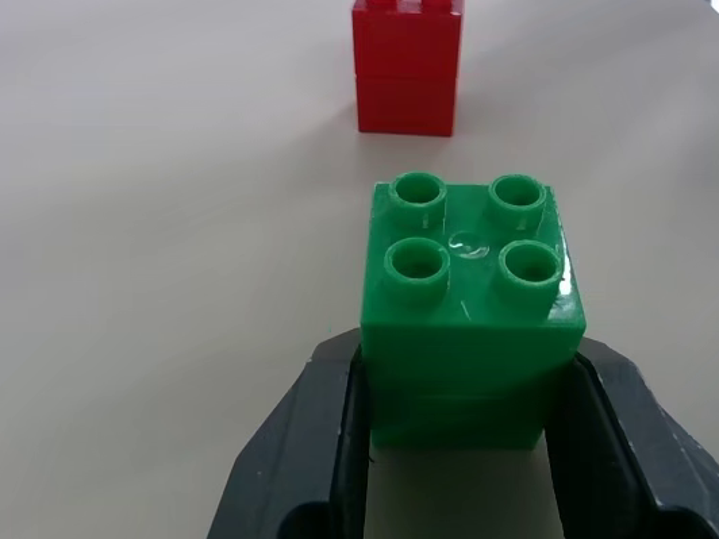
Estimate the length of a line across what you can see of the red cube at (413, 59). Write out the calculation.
Physical size ≈ 3.4 cm
Opposite edges: (353, 56), (458, 62)
Size in pixels = √((458 − 353)² + (62 − 56)²) = 105 px
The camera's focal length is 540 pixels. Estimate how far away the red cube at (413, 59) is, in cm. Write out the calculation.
Depth = focal length × physical size / size in pixels = 540 × 3.4 / 105 = 17.5 cm
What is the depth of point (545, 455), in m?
0.094
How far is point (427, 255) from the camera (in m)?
0.082
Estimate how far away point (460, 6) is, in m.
0.161
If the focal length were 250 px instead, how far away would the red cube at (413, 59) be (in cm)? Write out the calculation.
Depth = focal length × physical size / size in pixels = 250 × 3.4 / 105 = 8.1 cm
